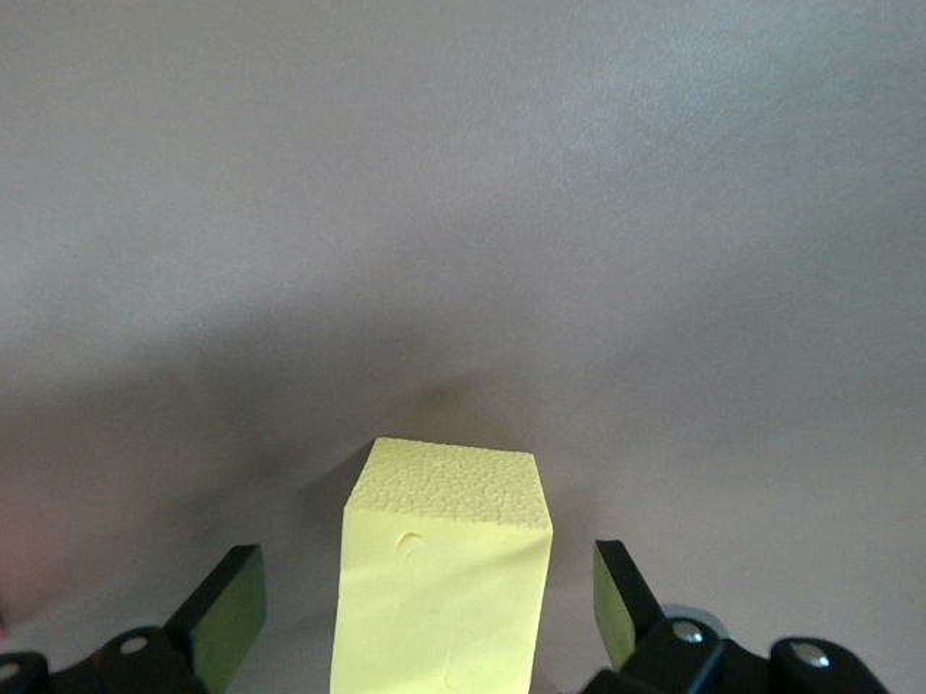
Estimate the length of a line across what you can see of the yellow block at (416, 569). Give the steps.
Actual size ≈ 5.8 cm
Edge pixels: (341, 564), (545, 580)
Apparent size = √((545 - 341)² + (580 - 564)²) = 205 px
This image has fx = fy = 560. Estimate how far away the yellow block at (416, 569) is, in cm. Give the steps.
Distance from the camera = focal length × actual size / apparent size = 560 × 5.8 / 205 = 15.8 cm
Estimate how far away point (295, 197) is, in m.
0.197
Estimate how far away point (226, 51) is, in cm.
18.8
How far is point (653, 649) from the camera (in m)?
0.100
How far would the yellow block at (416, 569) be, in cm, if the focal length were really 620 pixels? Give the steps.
Distance from the camera = focal length × actual size / apparent size = 620 × 5.8 / 205 = 17.5 cm
